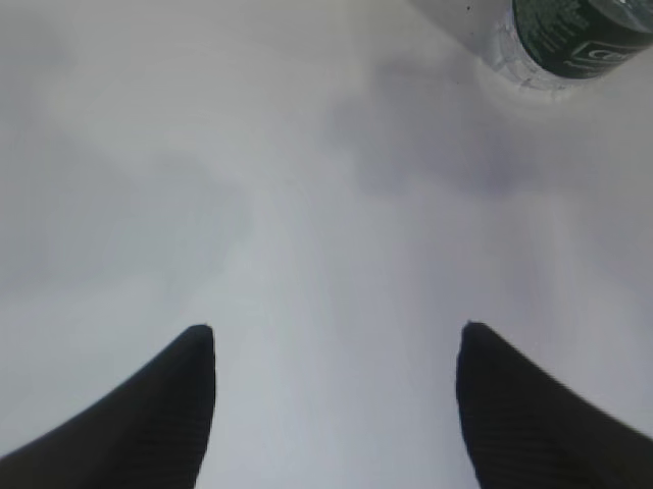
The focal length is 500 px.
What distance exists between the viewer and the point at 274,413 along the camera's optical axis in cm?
25.9

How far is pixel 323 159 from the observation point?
0.851 ft

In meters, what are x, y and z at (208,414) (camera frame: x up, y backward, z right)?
(-0.042, -0.114, -0.027)

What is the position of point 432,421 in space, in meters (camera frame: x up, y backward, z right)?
(-0.099, -0.258, 0.054)

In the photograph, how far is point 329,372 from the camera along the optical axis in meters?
0.26

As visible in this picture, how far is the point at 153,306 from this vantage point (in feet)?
0.85

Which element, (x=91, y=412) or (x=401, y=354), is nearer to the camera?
(x=91, y=412)

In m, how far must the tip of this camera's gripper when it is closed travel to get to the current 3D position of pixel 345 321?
0.14

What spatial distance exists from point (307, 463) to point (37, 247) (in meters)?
0.18

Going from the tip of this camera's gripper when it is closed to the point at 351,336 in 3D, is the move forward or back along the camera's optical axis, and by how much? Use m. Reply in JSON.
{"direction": "forward", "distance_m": 0.138}

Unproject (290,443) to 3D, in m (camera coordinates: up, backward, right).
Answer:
(-0.111, -0.259, -0.019)

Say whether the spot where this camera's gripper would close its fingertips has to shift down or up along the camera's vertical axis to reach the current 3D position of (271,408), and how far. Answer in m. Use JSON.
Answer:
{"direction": "down", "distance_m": 0.061}

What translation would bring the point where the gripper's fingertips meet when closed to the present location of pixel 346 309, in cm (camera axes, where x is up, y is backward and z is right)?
(-1.0, -13.8, 0.8)

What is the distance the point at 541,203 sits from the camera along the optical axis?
0.26m

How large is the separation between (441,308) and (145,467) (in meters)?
0.20

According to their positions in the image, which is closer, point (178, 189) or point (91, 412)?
point (91, 412)

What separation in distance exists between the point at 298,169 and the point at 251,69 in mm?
57

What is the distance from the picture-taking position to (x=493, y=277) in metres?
0.26

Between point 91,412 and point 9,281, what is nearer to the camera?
point 91,412

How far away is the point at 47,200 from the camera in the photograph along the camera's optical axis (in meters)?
0.26

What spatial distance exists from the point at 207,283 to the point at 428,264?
114 mm

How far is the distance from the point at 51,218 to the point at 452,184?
20.7 cm

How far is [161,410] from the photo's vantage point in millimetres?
87

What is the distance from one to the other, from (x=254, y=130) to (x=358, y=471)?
0.18 meters

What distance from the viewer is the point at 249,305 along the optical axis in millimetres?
259
